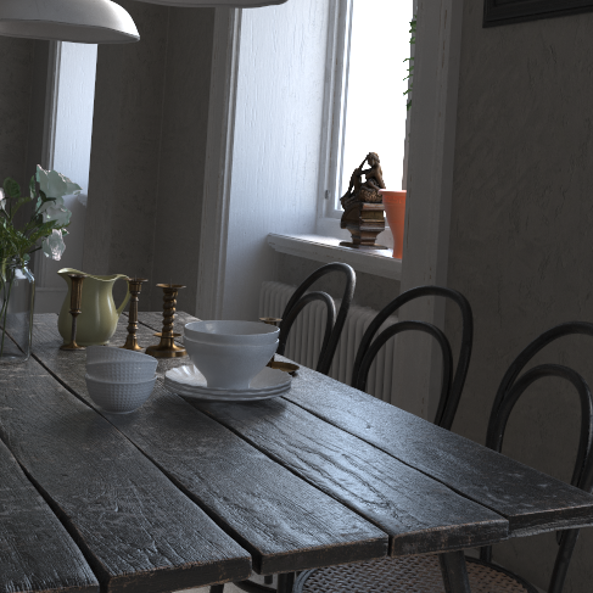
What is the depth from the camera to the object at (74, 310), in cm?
245.5
